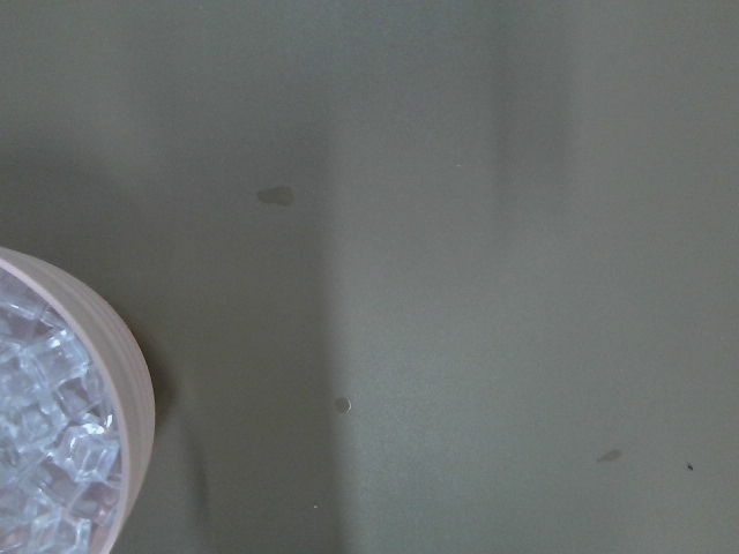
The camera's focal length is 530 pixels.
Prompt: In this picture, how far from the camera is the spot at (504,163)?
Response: 31.4 centimetres

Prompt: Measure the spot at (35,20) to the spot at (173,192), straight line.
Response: 13.1 centimetres

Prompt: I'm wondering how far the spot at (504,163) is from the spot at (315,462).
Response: 22.0 centimetres

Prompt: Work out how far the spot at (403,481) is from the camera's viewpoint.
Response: 34.1 centimetres

